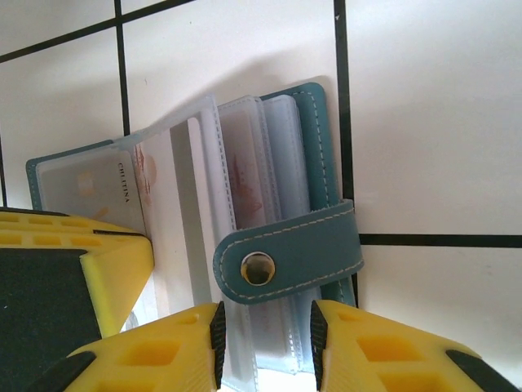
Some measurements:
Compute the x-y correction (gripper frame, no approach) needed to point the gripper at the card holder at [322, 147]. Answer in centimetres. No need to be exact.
You'd move 2 centimeters to the right and 4 centimeters up.
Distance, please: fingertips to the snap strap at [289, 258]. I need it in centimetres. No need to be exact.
Around 2 centimeters, I'd say.
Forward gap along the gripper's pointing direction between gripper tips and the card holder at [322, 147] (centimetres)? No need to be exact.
4 centimeters more.
